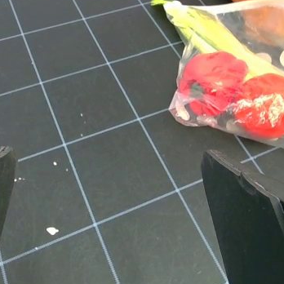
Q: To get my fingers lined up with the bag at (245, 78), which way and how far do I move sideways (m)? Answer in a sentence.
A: The lateral offset of the bag at (245, 78) from the gripper fingertips is 0.165 metres to the right.
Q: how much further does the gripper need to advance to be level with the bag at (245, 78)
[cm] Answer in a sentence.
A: In the gripper's forward direction, the gap from the tips to the bag at (245, 78) measures 20.8 centimetres.
